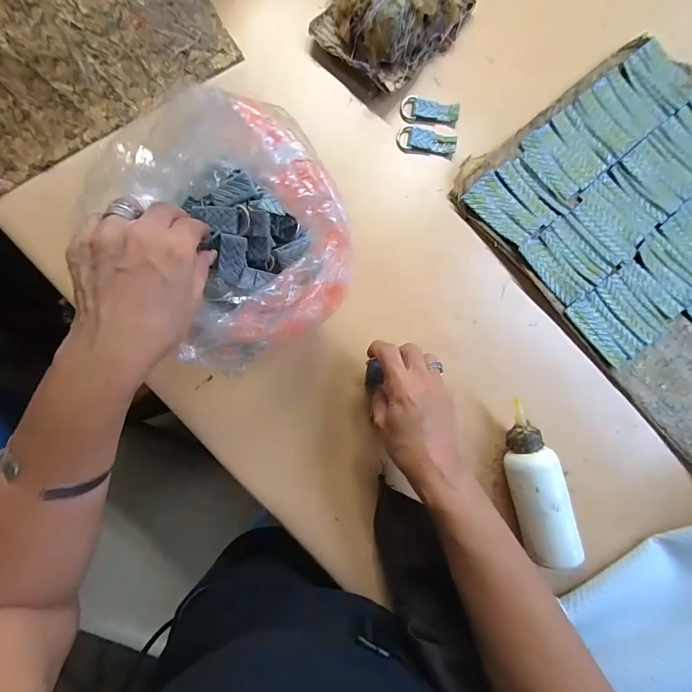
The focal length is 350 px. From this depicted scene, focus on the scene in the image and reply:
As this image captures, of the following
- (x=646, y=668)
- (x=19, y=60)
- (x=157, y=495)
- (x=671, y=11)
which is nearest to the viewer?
(x=646, y=668)

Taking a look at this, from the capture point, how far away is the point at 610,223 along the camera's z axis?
1.200 feet

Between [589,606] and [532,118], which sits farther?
[532,118]

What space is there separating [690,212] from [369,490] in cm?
43.8

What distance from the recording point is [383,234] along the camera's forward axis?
1.187ft

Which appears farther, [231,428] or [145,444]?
[145,444]

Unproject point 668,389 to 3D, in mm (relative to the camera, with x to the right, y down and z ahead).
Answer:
(326, 44, 357)

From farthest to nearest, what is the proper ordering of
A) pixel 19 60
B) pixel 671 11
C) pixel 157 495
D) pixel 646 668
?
pixel 157 495 > pixel 671 11 > pixel 19 60 > pixel 646 668

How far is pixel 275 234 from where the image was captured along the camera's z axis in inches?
12.09

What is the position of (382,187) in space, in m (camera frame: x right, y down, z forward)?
(0.038, -0.165, 0.366)

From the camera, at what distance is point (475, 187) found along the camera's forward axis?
1.166ft

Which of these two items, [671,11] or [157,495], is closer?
[671,11]

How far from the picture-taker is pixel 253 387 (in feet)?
1.14

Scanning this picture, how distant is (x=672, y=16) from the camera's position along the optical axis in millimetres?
386

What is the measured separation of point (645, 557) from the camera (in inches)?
12.94

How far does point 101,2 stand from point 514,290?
0.48 m

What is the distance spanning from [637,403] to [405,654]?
31.8cm

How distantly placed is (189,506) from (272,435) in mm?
297

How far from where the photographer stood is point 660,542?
331 mm

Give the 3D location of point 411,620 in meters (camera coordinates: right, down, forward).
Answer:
(0.055, 0.233, 0.299)

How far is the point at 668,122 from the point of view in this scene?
0.37 meters

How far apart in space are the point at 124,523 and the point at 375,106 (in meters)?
0.64

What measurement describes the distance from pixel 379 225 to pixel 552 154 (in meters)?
0.20
